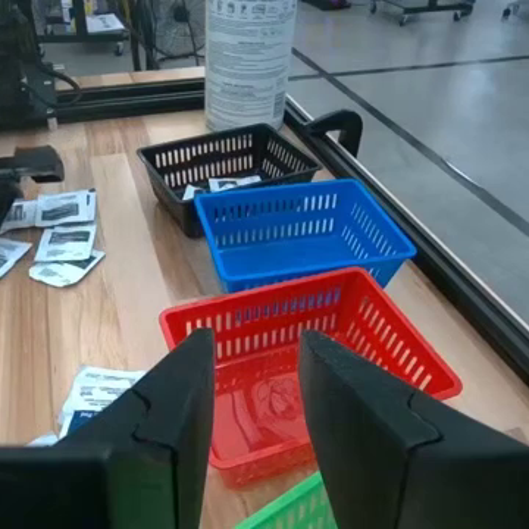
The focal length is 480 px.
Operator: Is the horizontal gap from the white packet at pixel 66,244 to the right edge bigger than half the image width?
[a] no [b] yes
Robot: [b]
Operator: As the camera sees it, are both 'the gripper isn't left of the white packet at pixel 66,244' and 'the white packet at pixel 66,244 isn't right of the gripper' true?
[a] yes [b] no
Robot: [a]
